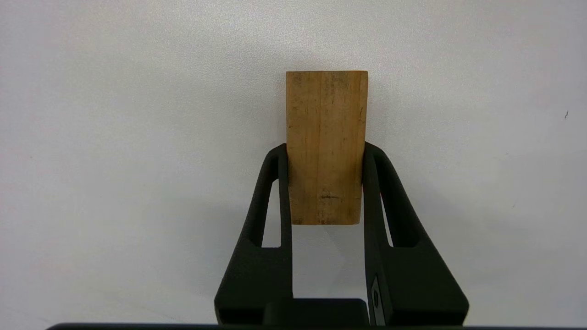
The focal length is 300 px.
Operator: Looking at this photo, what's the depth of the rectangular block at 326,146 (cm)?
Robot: Approx. 12.2 centimeters
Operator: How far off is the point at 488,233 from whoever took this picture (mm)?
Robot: Approx. 167 millimeters
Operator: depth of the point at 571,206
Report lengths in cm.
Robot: Approx. 16.3 centimeters
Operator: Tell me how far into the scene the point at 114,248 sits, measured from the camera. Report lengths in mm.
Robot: Approx. 163 millimeters
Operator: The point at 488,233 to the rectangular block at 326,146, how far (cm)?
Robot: Approx. 11.6 centimeters
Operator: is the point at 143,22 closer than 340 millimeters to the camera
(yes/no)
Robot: Yes
